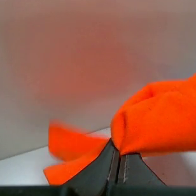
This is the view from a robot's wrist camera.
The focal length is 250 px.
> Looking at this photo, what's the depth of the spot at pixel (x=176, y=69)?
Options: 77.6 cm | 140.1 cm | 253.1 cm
77.6 cm
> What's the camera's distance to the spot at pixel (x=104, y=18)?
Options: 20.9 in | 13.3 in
20.9 in
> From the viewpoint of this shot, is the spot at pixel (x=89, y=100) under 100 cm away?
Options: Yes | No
Yes
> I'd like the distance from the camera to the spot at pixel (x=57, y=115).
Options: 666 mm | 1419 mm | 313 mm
666 mm
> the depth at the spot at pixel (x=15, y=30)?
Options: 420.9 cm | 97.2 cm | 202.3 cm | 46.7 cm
46.7 cm
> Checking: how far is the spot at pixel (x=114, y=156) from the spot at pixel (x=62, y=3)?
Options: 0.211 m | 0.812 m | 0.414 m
0.414 m
